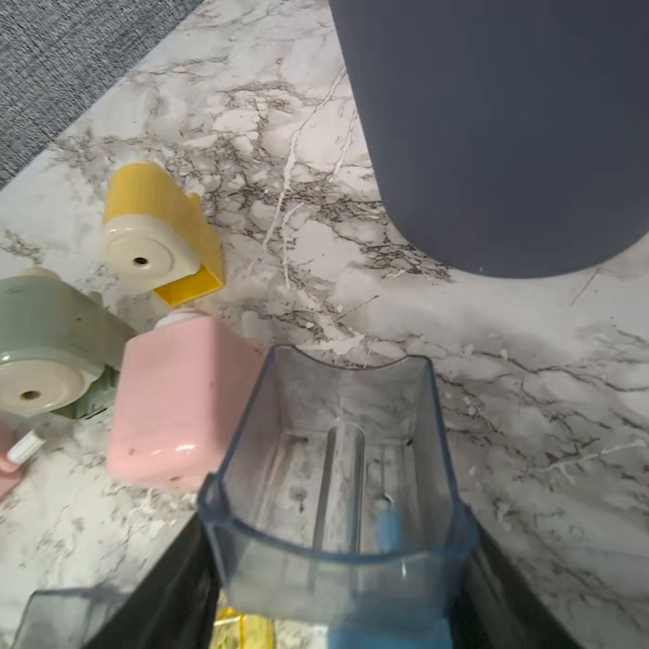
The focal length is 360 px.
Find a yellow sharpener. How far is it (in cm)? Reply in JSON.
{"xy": [161, 246], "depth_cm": 22.5}
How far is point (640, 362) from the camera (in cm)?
18.8
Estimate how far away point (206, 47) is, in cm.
49.8
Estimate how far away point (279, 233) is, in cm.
30.0
